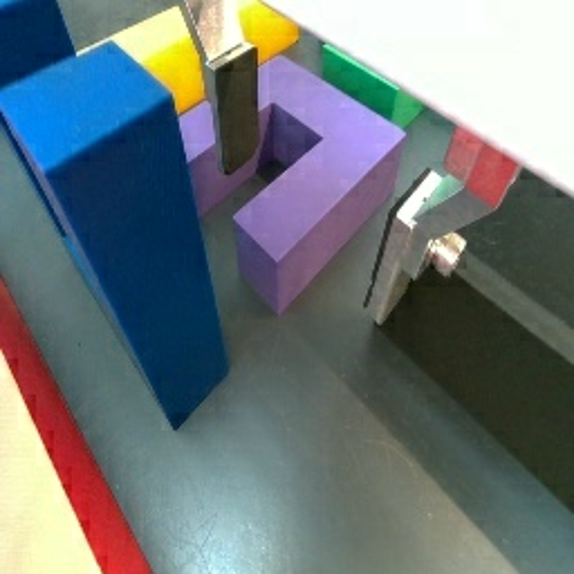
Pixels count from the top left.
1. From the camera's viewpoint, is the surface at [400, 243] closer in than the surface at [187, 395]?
yes
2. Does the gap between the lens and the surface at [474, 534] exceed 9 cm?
yes
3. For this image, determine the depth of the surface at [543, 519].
12.9 cm
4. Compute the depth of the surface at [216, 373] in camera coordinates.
15.0 cm
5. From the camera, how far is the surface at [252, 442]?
14.3 cm
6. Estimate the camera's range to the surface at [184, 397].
14.1 cm
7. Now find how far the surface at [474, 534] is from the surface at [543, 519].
2.7 cm
